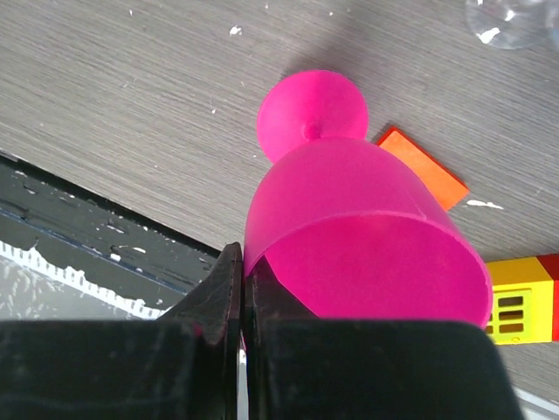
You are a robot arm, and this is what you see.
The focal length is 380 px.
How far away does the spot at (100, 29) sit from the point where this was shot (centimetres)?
28.5 cm
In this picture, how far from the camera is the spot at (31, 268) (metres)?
0.420 m
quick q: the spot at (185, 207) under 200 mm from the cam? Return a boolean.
False
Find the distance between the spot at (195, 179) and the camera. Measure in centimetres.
33.6 cm
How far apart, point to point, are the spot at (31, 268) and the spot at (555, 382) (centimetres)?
57.0 cm
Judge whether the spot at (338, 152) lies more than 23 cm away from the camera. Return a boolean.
False
